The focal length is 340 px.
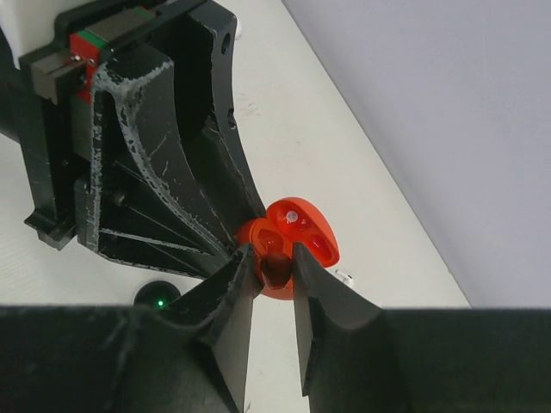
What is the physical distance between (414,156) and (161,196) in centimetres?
60.9

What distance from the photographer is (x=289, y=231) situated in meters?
0.166

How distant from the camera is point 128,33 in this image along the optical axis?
0.095 m

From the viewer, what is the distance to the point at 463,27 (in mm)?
507

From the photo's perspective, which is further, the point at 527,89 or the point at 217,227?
the point at 527,89

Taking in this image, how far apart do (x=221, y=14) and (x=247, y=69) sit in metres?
0.469

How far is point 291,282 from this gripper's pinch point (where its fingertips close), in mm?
22

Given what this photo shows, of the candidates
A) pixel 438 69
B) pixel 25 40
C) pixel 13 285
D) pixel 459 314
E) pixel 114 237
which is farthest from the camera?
pixel 438 69

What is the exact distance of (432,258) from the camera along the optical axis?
63.3 cm

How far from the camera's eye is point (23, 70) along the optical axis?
87mm

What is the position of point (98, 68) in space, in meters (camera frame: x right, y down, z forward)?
(-0.046, -0.036, 0.086)

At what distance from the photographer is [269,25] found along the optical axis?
63.7cm

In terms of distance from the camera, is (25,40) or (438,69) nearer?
(25,40)

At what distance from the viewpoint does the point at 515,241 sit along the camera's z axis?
566mm

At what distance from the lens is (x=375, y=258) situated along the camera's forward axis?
55.6 cm

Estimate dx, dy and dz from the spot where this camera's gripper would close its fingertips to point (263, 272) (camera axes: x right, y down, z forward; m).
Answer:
(-0.005, 0.013, 0.010)

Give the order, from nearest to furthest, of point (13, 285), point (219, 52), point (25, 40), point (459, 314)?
point (459, 314), point (25, 40), point (219, 52), point (13, 285)

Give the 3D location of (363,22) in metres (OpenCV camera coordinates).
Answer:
(0.160, -0.343, 0.612)

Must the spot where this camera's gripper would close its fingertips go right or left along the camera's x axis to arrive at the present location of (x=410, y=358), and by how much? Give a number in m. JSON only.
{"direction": "right", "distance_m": 0.016}

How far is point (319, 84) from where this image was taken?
2.132 ft

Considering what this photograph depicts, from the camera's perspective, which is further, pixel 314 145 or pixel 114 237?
pixel 314 145

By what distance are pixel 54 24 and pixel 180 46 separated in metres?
0.042

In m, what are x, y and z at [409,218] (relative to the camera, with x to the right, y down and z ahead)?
(0.254, 0.019, 0.641)

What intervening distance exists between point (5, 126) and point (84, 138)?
0.117 feet

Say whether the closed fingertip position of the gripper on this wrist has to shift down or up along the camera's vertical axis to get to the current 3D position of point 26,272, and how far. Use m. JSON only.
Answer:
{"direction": "down", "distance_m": 0.042}

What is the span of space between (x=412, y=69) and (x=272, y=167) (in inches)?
12.26

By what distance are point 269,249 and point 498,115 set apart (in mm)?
525
